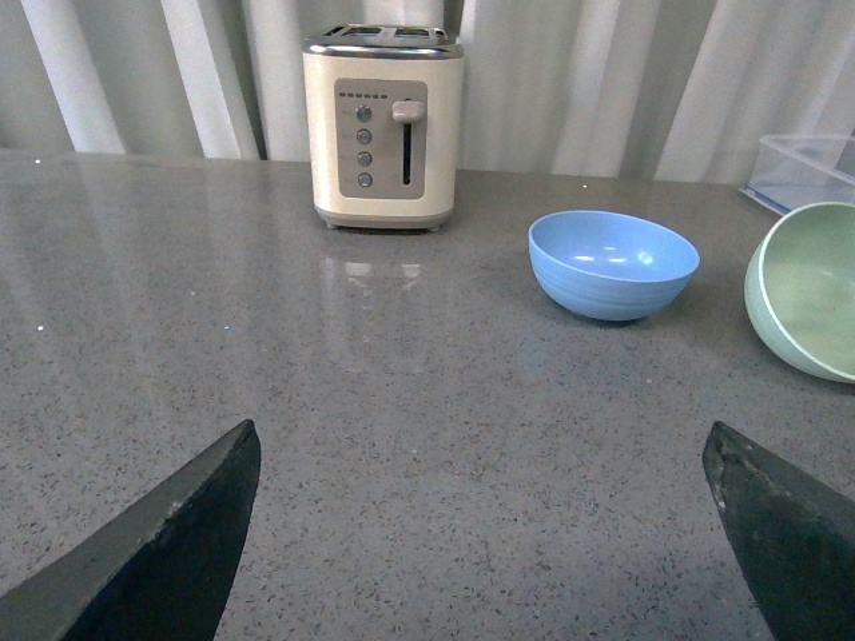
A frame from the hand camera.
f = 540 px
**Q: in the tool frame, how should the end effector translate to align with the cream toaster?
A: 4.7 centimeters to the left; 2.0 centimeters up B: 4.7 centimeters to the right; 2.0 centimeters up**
A

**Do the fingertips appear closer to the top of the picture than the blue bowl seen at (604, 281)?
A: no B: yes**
A

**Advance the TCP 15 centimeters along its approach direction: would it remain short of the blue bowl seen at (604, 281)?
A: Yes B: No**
A

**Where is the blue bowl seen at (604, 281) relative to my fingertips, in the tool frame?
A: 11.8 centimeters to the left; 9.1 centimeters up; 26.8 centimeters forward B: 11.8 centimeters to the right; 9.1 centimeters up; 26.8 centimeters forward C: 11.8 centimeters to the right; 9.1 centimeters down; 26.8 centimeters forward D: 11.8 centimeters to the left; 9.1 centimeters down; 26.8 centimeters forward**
C

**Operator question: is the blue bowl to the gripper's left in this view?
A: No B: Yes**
A

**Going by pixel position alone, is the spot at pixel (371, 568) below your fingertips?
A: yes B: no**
A

